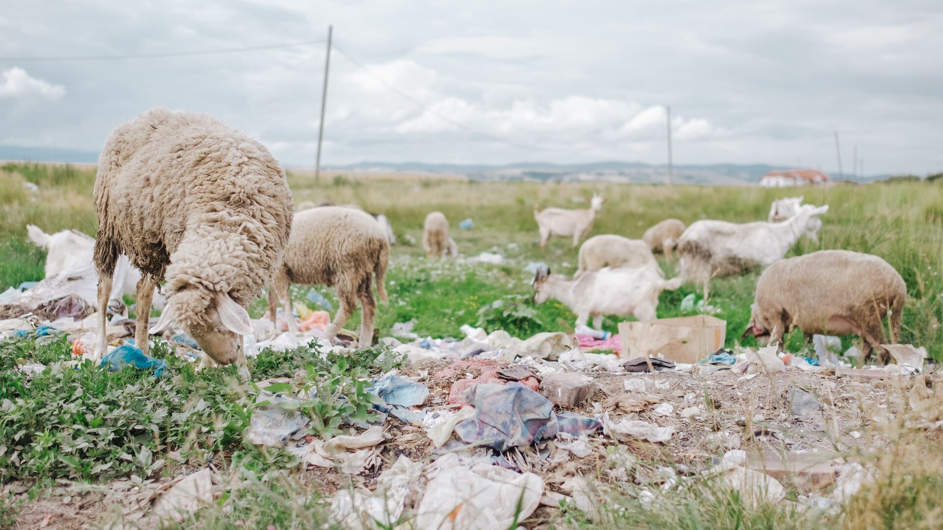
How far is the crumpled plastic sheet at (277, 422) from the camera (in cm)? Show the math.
Edges: (254, 410), (305, 426)
Actual size ~ 26.8 cm
Size in pixels = sqrt((305 - 254)**2 + (426 - 410)**2) = 53 px
Focal length ~ 680 px
Depth = focal length * actual size / size in pixels = 680 * 26.8 / 53 = 343.8 cm
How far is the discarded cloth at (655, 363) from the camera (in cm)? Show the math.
Edges: (622, 365), (674, 362)
Actual size ~ 37.3 cm
Size in pixels = sqrt((674 - 622)**2 + (365 - 362)**2) = 52 px
Depth = focal length * actual size / size in pixels = 680 * 37.3 / 52 = 487.8 cm
